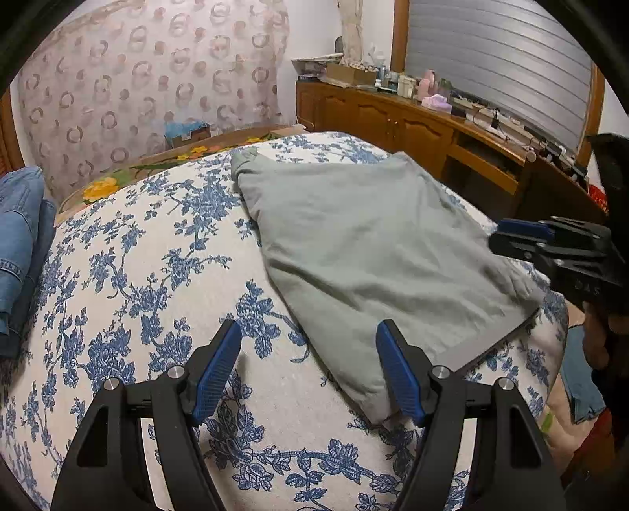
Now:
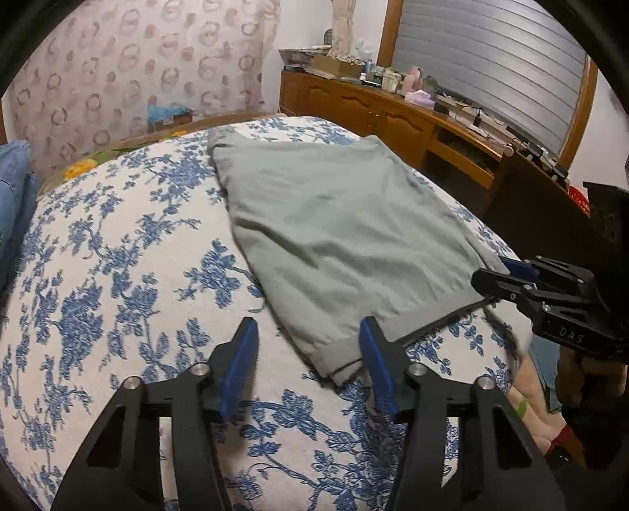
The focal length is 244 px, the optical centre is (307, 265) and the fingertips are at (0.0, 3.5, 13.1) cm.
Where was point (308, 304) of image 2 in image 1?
[354, 351]
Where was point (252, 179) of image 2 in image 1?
[284, 212]
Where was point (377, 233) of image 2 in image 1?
[418, 268]
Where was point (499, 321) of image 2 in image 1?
[533, 349]
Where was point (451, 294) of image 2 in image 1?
[492, 323]
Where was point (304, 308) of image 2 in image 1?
[351, 355]
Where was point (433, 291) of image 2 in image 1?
[476, 325]
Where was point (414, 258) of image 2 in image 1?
[456, 293]
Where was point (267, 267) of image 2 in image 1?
[309, 313]
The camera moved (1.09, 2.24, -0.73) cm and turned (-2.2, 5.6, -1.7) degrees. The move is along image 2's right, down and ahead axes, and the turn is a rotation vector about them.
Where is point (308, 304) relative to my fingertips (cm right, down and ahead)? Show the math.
In image 1: (354, 351)
Lens distortion: too large to triangulate
Depth ≈ 13.9 cm
Right of the camera = (x - centre x) * depth / focal length = (308 - 307) * 13.9 / 244 = 0.1 cm
Down from the camera = (y - centre y) * depth / focal length = (304 - 265) * 13.9 / 244 = 2.2 cm
From the fingertips = (right, down, depth) - fingertips = (0.1, 2.2, 13.9) - (0.0, 3.5, 13.1) = (0.1, -1.3, 0.8) cm
Between the fingers? maybe
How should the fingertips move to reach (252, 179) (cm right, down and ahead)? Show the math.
In image 1: (284, 212)
Lens distortion: too large to triangulate
Depth ≈ 20.6 cm
Right of the camera ≈ -4.9 cm
Down from the camera ≈ -7.8 cm
From the fingertips = (right, down, depth) - fingertips = (-4.9, -7.8, 20.6) - (0.0, 3.5, 13.1) = (-4.9, -11.3, 7.5) cm
Between the fingers? no
